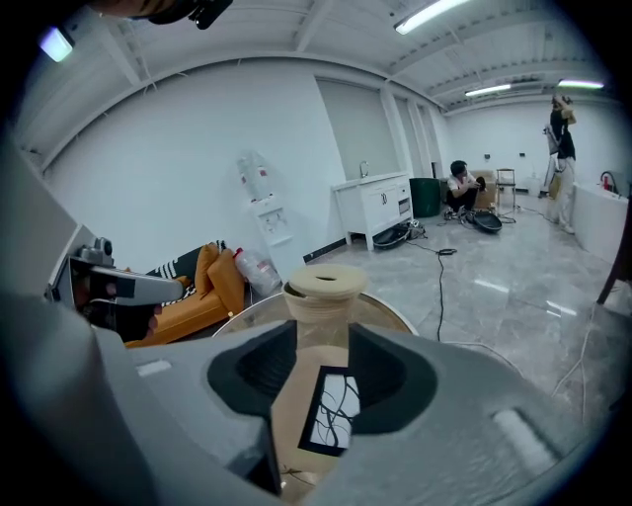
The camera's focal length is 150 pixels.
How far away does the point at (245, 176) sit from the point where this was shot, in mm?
1221 mm, roughly.
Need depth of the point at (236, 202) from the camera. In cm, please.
Estimated at 141.3 cm.
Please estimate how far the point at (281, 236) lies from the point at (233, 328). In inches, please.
roughly 41.7 in
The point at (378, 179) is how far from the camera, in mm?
I'd estimate 1535 mm.
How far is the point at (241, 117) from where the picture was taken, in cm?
120.2 cm, roughly.
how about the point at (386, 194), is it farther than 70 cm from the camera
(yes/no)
yes
